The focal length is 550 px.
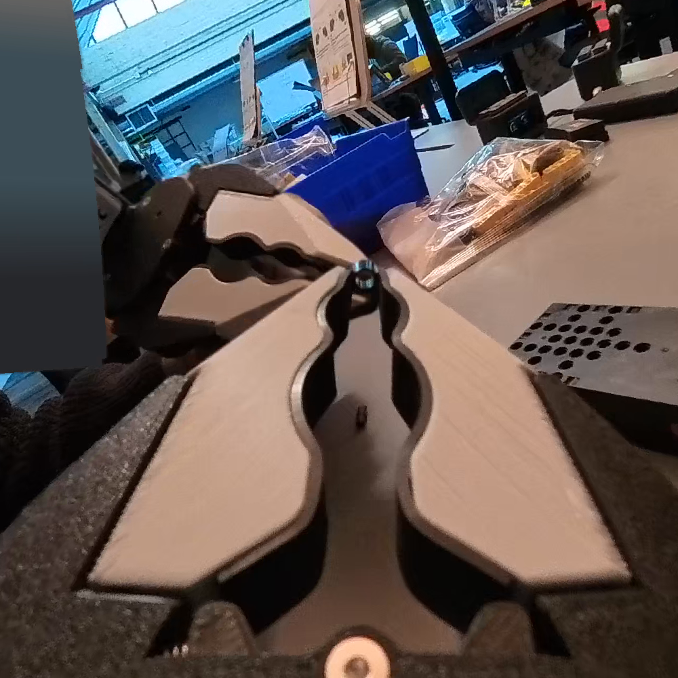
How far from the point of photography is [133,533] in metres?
0.072

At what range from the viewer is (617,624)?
0.059m

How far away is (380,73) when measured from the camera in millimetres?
4634

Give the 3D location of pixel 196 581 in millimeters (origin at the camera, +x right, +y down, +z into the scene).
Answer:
(-16, 28, 66)

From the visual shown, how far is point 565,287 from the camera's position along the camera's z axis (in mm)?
319

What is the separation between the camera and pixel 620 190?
401 mm

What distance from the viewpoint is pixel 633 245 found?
1.061ft

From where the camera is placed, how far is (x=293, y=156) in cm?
70.5

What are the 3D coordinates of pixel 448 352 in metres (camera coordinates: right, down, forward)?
(0.022, 0.002, 0.102)

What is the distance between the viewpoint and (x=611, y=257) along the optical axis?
32.2 centimetres

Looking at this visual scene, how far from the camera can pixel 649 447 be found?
193 mm

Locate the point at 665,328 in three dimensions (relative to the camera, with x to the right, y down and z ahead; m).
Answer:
(0.131, -0.005, 0.206)
